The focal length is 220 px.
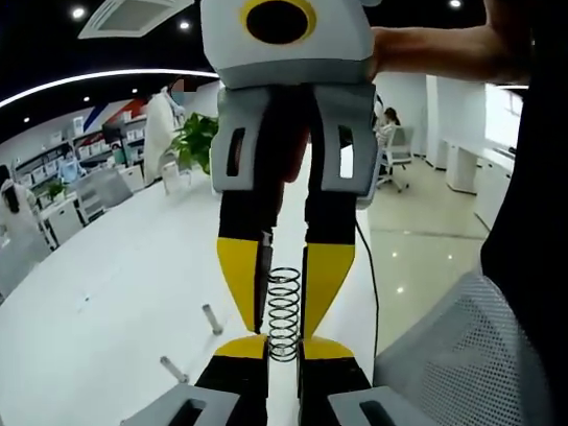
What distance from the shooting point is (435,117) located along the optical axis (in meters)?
3.355

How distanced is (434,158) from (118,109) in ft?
24.638

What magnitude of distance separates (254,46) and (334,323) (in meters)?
0.321

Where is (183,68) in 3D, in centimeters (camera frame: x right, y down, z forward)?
(-248.4, -367.5, 423.5)

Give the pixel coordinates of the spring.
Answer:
(284, 312)

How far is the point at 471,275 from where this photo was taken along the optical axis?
0.453ft

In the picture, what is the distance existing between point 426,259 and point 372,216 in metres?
0.865

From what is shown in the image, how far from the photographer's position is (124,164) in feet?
10.740

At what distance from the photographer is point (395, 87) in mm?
4010

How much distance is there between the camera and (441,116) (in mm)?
3231

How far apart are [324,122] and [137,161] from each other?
5.245m

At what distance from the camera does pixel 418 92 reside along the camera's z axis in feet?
12.560

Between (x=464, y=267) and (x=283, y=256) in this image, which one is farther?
(x=464, y=267)

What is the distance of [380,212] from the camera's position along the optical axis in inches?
93.40

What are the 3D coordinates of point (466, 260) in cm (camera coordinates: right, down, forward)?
(160.0, 36.9, 141.8)

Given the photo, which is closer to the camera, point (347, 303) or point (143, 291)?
point (347, 303)

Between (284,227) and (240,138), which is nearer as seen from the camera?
(240,138)

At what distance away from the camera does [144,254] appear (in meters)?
0.496
